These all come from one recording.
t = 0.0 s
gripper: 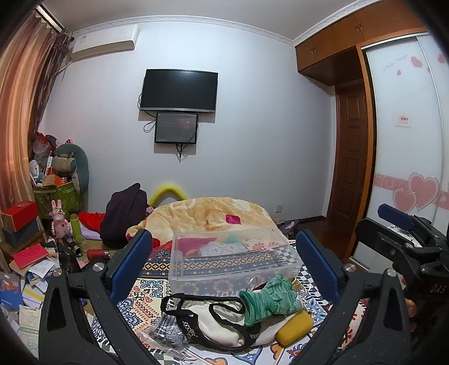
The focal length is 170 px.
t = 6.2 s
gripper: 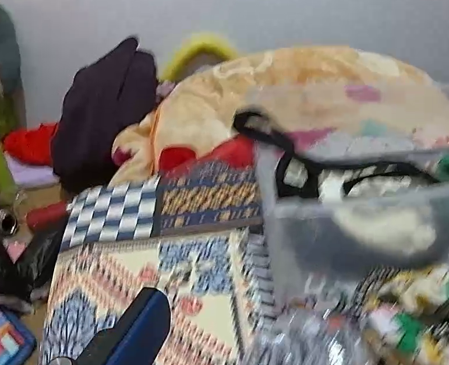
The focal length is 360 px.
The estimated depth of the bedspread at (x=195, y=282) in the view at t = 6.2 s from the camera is 0.23 metres.
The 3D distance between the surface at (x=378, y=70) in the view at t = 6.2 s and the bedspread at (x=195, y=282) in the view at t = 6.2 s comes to 0.79 metres.
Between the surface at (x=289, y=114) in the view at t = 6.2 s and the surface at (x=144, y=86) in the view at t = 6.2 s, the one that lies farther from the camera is the surface at (x=144, y=86) in the view at t = 6.2 s.
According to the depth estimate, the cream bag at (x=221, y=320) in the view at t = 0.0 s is 0.19 metres from the camera.
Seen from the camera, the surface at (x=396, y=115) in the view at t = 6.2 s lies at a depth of 0.30 metres.
